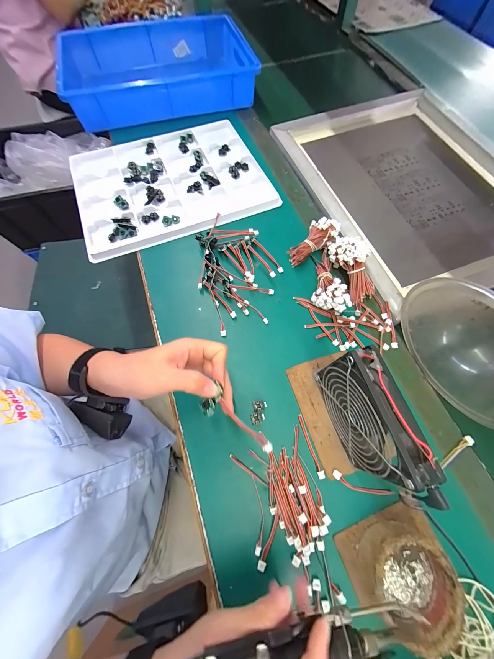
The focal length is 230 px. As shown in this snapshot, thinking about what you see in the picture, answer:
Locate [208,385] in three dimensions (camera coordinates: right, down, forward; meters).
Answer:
(-0.036, 0.051, 0.213)

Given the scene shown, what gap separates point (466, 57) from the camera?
775mm

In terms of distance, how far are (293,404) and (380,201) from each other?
1.459 ft

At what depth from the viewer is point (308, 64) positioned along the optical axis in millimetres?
704

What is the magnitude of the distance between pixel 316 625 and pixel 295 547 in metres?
0.083

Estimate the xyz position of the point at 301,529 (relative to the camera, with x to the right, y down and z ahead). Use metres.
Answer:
(0.060, 0.223, 0.257)

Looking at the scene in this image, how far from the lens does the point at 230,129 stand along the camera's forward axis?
1.764 feet

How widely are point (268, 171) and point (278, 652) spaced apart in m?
0.688

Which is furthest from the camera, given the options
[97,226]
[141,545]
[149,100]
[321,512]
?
[149,100]

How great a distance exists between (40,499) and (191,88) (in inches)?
28.75

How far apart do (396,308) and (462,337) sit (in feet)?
0.297

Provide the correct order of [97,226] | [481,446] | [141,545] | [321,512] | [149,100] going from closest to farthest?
1. [321,512]
2. [481,446]
3. [141,545]
4. [97,226]
5. [149,100]

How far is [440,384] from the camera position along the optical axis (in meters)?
0.315

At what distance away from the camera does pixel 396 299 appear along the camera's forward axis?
1.196 feet

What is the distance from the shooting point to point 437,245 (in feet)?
1.416

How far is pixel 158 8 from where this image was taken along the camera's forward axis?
2.496ft

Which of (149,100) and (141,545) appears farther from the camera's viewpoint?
(149,100)

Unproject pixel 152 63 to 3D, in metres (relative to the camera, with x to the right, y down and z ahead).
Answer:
(-0.258, -0.723, 0.626)

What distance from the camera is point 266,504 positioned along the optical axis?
10.67 inches

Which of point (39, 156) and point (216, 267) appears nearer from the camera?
point (216, 267)

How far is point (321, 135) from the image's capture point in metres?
0.551

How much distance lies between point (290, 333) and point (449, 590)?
30.9 cm

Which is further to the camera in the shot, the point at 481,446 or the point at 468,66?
the point at 468,66
